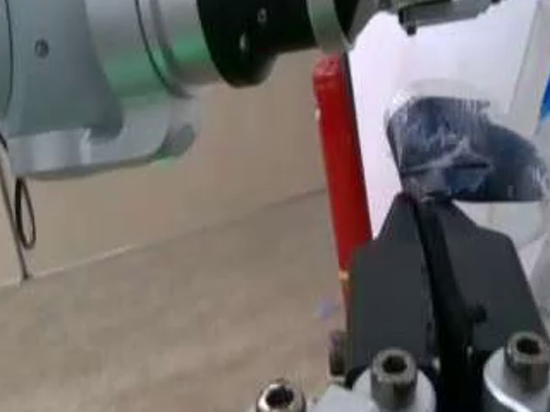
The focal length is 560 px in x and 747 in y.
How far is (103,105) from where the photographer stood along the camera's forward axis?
29.2 centimetres

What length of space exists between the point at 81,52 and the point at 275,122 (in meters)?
2.073

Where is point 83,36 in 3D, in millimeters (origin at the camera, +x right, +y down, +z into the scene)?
(-89, -60, 281)

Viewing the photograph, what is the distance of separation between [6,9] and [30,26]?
0.011 m

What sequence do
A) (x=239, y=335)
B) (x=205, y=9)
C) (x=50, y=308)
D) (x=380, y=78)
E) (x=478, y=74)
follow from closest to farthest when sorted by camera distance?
(x=205, y=9) → (x=478, y=74) → (x=380, y=78) → (x=239, y=335) → (x=50, y=308)

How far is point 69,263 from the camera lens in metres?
2.306

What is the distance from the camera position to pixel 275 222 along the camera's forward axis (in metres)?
2.118

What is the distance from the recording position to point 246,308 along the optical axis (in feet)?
4.726

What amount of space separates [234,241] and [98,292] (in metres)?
0.460

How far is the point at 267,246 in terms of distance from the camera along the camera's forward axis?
1.875 metres

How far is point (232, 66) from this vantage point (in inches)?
10.48

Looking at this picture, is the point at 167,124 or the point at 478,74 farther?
the point at 478,74

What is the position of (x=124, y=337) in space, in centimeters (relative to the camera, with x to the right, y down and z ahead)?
(-37.7, 25.2, 149.6)

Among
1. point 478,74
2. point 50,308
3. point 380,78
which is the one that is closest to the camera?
point 478,74

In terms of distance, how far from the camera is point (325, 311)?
1.298m

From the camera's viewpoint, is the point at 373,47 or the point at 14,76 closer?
the point at 14,76

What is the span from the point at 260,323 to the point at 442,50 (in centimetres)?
75.9

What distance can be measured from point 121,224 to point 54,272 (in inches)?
11.16

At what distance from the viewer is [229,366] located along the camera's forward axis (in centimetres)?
117.4

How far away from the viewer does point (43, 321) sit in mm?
1775

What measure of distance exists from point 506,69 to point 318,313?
787 mm

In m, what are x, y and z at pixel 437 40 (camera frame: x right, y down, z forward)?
(0.214, -0.164, 0.710)

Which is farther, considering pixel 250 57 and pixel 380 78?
pixel 380 78
